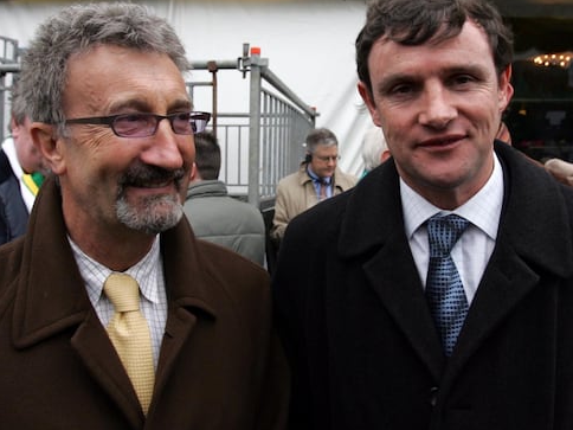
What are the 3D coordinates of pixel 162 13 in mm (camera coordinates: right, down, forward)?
(-1596, -2602, 9186)

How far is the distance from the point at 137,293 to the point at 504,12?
8.32 meters

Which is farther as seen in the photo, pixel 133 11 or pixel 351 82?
pixel 351 82

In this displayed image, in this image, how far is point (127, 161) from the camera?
63.9 inches

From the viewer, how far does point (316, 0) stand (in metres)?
8.88

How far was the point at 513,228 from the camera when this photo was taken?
1.65 metres

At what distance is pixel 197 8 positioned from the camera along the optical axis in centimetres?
906

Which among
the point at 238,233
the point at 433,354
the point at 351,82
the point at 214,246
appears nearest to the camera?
the point at 433,354

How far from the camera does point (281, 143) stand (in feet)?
18.2

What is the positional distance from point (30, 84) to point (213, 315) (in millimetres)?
705

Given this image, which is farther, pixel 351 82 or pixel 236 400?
pixel 351 82

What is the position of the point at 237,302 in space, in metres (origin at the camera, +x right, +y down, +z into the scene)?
(-0.12, 0.22, 1.82)

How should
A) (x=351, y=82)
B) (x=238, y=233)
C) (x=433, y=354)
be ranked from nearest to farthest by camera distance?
(x=433, y=354) < (x=238, y=233) < (x=351, y=82)

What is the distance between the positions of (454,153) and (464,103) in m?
0.12

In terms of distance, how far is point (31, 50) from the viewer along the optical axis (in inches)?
67.8

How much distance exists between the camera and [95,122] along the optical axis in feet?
5.28

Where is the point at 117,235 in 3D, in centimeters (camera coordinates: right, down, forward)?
(-40, 5, 171)

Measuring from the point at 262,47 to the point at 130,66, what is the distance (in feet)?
24.8

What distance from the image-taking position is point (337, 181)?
6.26 meters

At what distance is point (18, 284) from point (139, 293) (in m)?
0.27

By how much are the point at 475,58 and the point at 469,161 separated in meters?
0.24

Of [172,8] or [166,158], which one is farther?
[172,8]

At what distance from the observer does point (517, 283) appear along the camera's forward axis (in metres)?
1.58
